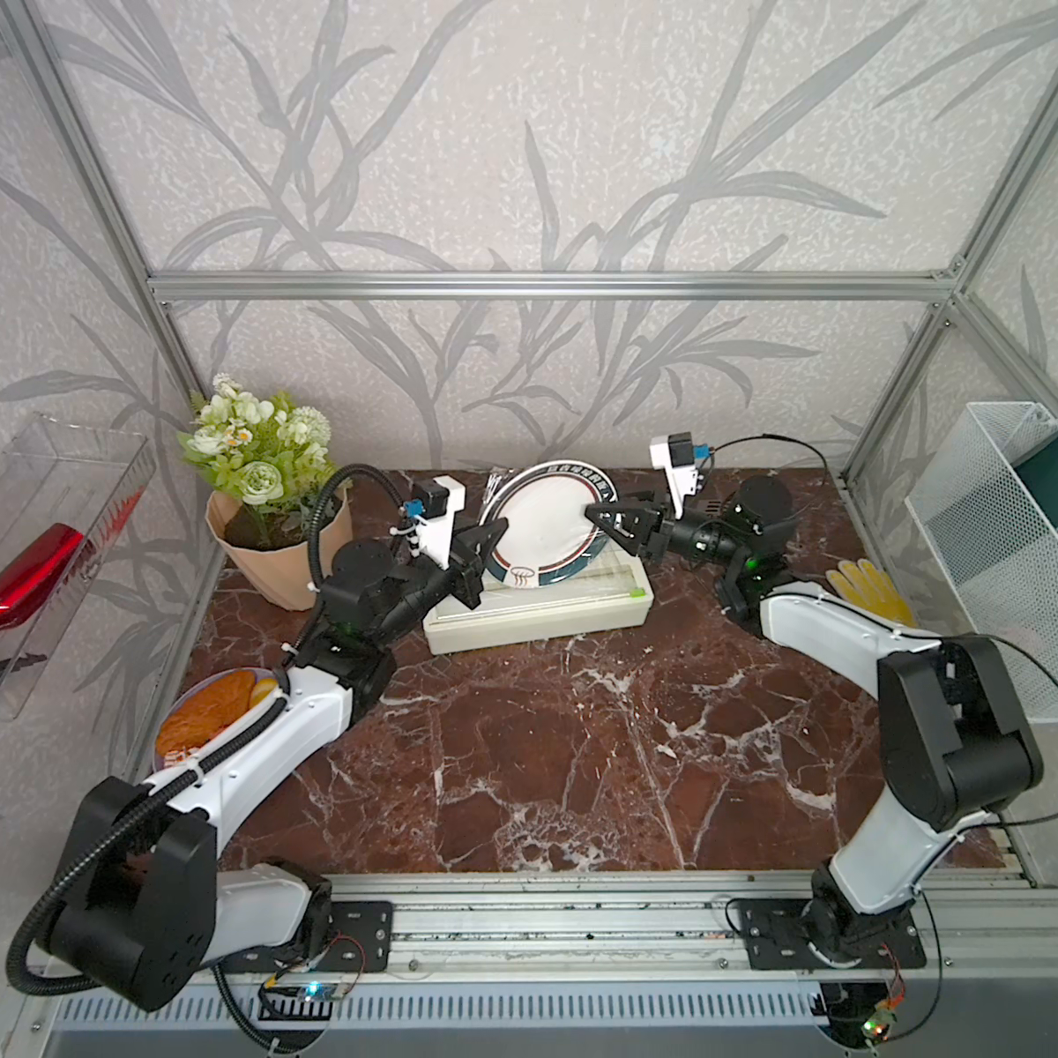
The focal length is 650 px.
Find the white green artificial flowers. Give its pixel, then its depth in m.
(261, 451), 0.869 m
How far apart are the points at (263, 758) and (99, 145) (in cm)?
81.6
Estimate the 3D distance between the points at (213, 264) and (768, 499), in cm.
84.1
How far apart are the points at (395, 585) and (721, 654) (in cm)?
58.2
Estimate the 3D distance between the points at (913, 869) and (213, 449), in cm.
88.3
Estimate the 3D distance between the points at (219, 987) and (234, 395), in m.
0.703
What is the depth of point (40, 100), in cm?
75.9
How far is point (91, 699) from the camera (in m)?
0.868
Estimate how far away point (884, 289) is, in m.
0.958
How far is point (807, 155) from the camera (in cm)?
85.0
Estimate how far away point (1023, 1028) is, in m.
0.698
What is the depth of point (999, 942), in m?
0.756
